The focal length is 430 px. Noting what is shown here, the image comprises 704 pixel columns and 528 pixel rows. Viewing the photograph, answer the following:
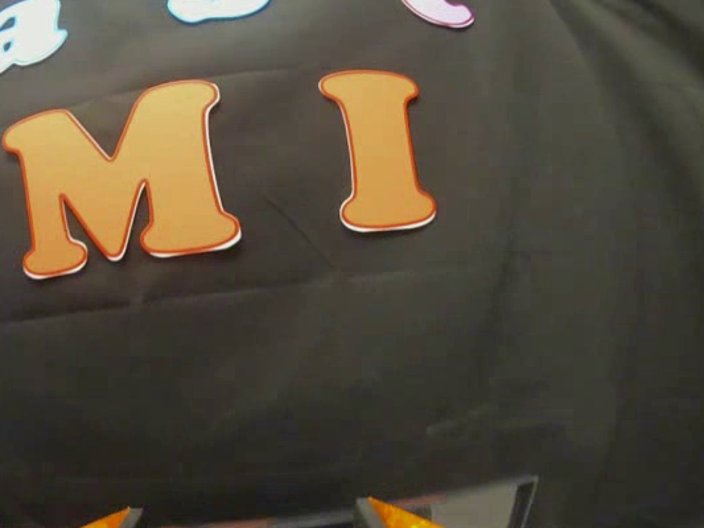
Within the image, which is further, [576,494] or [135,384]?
[576,494]

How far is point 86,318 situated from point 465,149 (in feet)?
2.453

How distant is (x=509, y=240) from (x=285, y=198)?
411 millimetres

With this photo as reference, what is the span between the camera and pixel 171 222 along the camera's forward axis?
25.03 inches

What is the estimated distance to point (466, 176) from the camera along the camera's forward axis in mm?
752

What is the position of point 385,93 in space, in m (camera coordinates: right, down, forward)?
(0.075, -0.351, 0.722)

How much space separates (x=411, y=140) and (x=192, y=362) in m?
0.576

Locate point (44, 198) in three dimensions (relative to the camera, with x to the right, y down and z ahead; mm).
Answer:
(-495, -152, 587)

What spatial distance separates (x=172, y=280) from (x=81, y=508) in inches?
26.41

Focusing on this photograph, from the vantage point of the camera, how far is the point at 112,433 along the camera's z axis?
65.1cm

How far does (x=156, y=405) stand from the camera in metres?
0.661

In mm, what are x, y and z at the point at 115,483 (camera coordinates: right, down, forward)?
(-469, 509, 676)

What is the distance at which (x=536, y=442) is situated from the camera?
821mm

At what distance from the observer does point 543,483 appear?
83.8 cm

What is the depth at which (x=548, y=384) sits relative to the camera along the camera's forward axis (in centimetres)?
80.7

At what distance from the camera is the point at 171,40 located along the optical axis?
65.2 centimetres

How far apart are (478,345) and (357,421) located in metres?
0.278

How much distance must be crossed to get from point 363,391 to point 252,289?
281 mm

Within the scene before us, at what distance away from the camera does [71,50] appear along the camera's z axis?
0.615 m

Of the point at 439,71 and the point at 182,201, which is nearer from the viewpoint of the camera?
the point at 182,201
